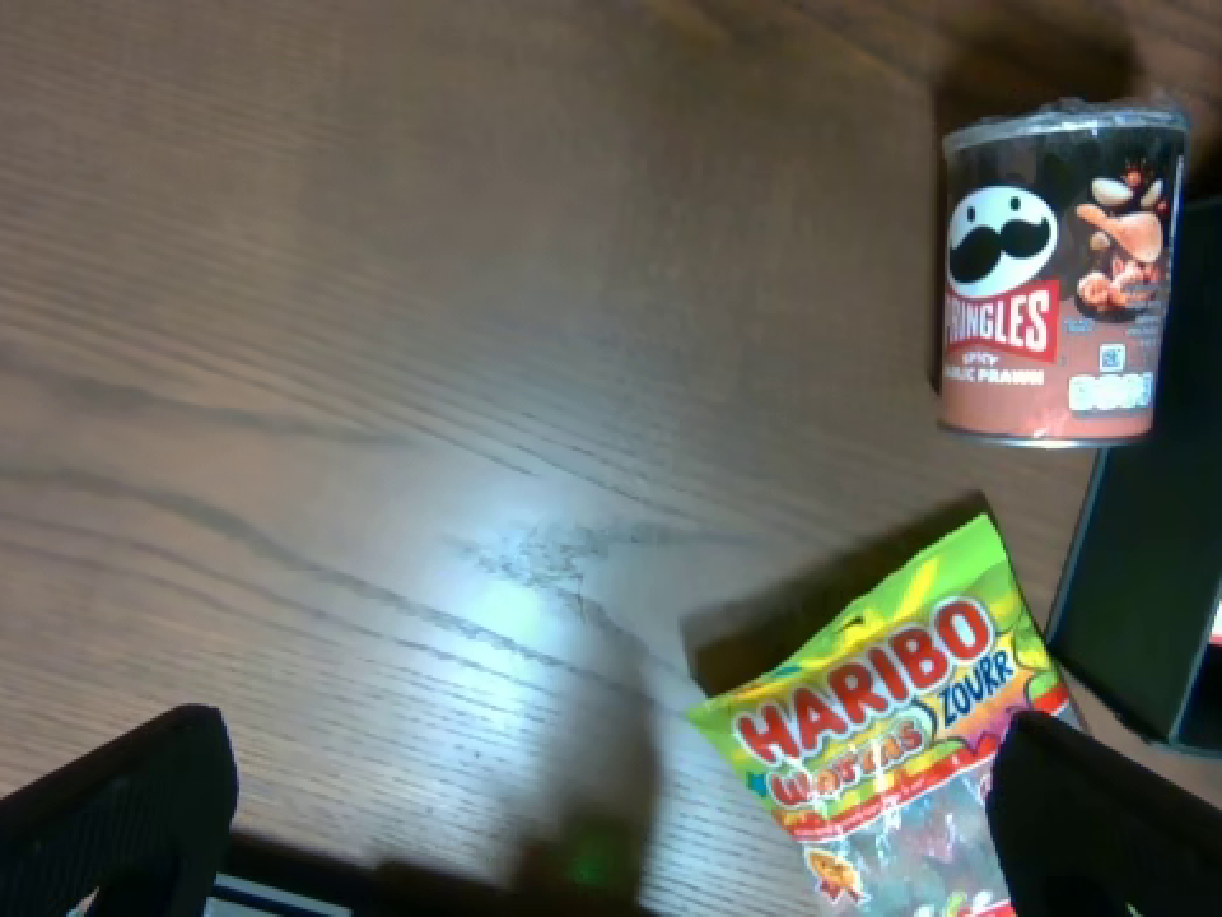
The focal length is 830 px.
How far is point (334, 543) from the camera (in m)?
0.352
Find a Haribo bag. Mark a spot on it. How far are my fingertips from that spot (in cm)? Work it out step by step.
Where the fingertips would meet: at (595, 752), depth ≈ 9.5 cm
Haribo bag: at (861, 734), depth ≈ 32.5 cm
Forward = object depth − fingertip depth = 32.5 − 9.5 = 23.0 cm
Right of the fingertips ≈ 10.3 cm
Down from the fingertips ≈ 7.4 cm
Straight-line distance = √(forward² + right² + down²) = √(23.0² + 10.3² + 7.4²) = 26.3 cm
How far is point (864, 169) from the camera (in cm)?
31.0
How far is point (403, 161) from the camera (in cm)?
31.9
